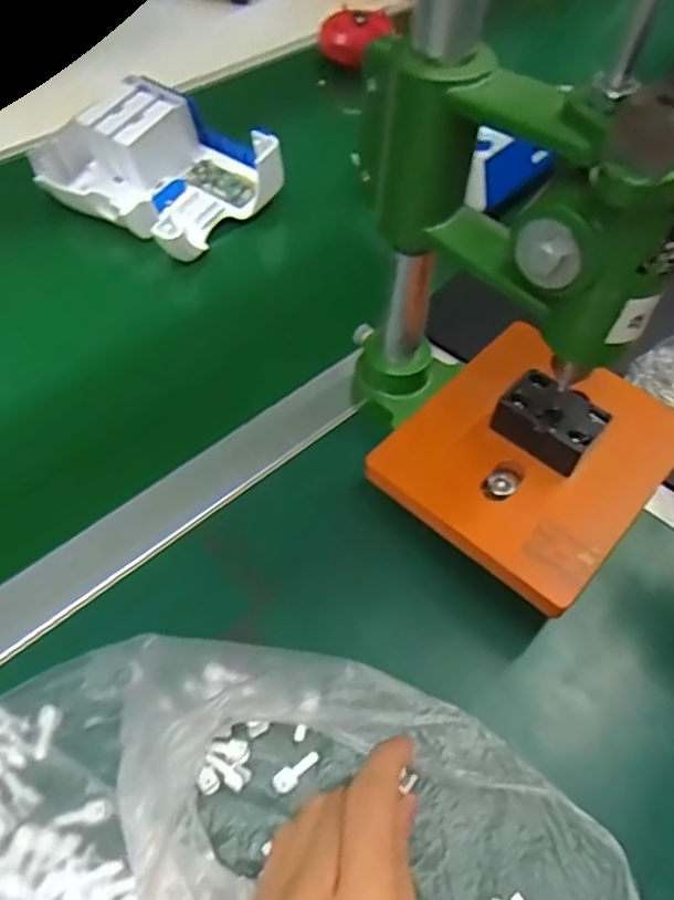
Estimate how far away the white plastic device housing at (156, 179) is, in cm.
57.0
